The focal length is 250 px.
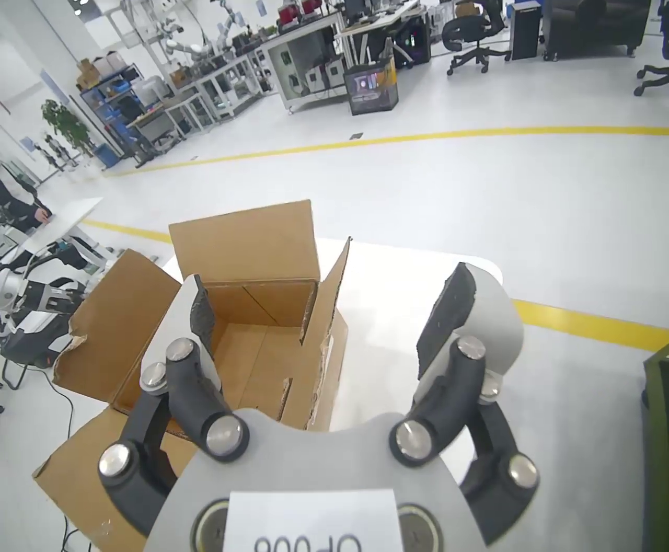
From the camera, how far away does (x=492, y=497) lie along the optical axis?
0.180 ft

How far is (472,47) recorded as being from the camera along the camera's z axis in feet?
8.989

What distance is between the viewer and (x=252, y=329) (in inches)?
22.22

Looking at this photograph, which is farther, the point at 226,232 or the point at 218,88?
the point at 218,88

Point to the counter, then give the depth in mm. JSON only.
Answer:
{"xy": [398, 283], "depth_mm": 521}

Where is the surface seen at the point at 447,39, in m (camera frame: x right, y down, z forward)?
(1.195, -2.244, 2.325)

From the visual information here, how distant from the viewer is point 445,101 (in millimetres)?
2332

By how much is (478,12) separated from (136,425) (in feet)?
12.913

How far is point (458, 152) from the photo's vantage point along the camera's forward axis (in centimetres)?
176.1

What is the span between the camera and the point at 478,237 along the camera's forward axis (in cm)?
125.6

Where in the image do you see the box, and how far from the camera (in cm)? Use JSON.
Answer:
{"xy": [245, 245], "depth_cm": 42.8}

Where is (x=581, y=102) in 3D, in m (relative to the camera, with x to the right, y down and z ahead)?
(1.967, -1.249, 1.715)

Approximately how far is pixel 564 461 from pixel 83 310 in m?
1.218

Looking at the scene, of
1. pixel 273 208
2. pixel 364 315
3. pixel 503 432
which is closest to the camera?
pixel 503 432

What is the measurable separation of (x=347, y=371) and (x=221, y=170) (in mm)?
3103

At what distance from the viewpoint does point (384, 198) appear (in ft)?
5.510

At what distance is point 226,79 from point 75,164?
144.20 inches

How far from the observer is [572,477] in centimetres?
61.6

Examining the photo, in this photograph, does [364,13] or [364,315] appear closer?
[364,315]
